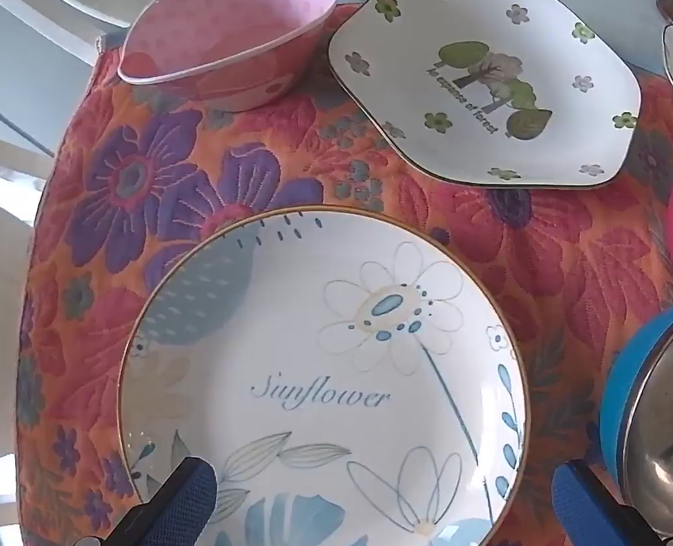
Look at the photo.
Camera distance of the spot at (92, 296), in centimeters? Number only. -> 20.2
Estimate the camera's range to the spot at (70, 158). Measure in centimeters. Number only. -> 23.0
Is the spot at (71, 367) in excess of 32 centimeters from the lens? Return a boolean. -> False
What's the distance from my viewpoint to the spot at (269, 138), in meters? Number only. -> 0.212
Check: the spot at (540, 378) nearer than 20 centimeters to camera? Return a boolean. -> True
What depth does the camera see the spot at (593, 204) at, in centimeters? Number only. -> 18.6
